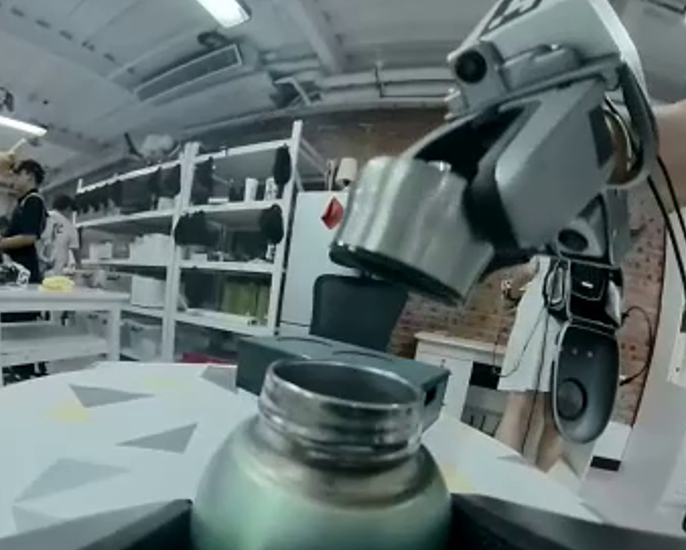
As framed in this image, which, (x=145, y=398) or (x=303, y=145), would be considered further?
(x=303, y=145)

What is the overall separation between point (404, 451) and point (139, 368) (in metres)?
0.46

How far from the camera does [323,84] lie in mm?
2339

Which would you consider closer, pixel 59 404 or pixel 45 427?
pixel 45 427

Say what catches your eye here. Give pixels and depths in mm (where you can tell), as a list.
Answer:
- lid (413,226)
- green metal travel cup (315,540): 52 mm

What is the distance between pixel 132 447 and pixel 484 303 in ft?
7.65

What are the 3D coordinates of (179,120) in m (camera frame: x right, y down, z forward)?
(-1.736, -1.785, 3.088)

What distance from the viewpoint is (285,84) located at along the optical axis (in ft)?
8.17

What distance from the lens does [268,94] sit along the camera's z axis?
2641mm

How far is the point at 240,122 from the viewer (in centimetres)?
295.4

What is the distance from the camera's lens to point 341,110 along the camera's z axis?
2736mm

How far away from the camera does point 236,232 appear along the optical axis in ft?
9.45

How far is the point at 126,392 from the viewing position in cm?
28.8

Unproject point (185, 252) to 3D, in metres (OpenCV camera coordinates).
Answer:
(-1.298, -0.228, 2.403)

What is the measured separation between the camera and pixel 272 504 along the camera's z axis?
0.185 feet

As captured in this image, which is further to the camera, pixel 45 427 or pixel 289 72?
pixel 289 72

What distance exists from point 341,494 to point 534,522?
0.195ft

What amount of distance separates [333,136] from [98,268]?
2.72 m
